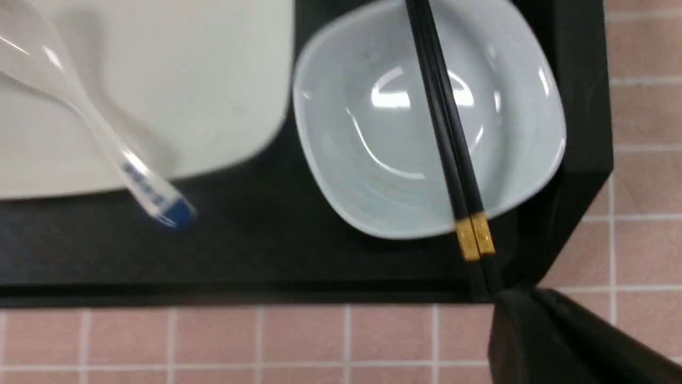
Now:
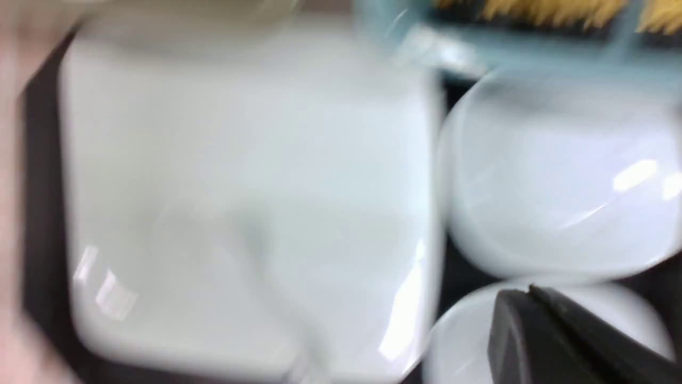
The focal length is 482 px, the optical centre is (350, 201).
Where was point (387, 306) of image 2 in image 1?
[258, 95]
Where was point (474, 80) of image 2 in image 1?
out of view
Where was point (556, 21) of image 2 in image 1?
out of view
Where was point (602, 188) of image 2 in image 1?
out of view
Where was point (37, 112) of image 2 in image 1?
out of view
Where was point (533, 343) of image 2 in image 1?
on the gripper
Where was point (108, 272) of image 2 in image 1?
out of view
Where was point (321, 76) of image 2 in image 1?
out of view
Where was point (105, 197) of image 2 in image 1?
out of view
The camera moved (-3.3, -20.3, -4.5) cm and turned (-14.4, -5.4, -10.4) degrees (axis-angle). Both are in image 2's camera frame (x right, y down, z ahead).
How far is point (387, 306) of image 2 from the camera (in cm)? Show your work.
In image 1: (258, 95)
Lens distortion: small
Without the rotation = (258, 95) rotated by (14.4, 5.4, 10.4) degrees = (332, -52)
Shift in y = -52 - 306 = -358 px
Pixels from centre = -52 - 201 = -253 px
Depth = (focal length · move down - pixels from centre · move ahead) / shift = (482 · (-20.3) - (-253) · (-4.5)) / (-358) = (-9784.6 - 1138.5) / (-358) = -10923.1 / (-358) = 30.5 cm
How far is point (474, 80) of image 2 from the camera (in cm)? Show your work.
In image 1: out of view, so can't triangulate
Depth ≈ 27.4 cm
